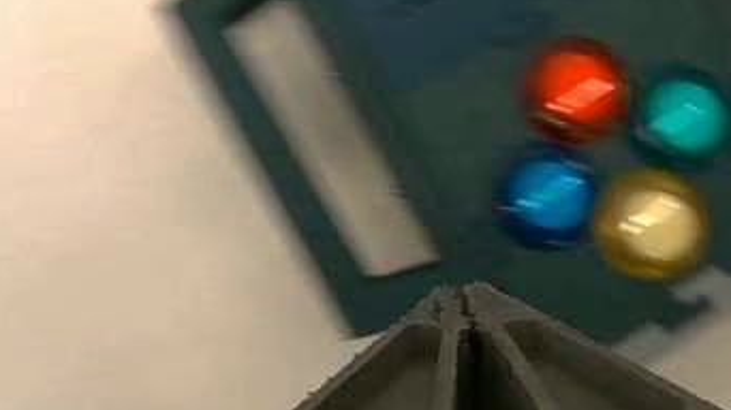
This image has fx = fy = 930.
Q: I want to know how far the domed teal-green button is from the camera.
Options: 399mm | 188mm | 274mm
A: 274mm
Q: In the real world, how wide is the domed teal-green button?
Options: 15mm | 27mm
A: 27mm
